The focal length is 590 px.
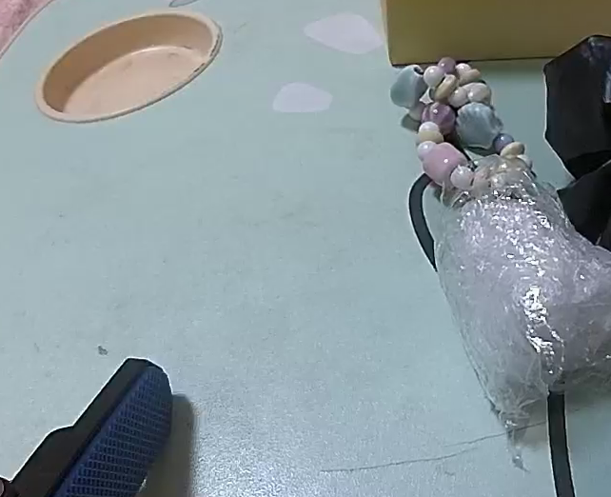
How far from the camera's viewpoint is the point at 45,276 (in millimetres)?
150

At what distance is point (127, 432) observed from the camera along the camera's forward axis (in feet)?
0.325

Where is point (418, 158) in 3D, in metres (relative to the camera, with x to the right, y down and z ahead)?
(0.031, -0.025, 0.160)

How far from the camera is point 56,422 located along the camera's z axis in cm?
12.1

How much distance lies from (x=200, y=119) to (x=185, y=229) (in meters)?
0.049

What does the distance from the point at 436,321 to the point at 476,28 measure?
4.18 inches

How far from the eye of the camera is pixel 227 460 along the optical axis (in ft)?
0.365

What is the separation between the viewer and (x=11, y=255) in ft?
0.516

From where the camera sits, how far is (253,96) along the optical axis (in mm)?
190

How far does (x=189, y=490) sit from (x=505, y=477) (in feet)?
0.199

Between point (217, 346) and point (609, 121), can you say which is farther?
point (217, 346)

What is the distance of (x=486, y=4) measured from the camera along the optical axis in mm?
170

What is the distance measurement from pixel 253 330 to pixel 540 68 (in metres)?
0.132

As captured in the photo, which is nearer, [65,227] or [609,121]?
[609,121]

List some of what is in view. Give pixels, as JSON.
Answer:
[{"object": "pastel bead string", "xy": [459, 119]}]

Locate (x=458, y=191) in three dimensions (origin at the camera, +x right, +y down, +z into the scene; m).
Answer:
(0.037, -0.014, 0.141)

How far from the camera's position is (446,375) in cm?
11.7

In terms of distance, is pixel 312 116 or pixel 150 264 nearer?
pixel 150 264
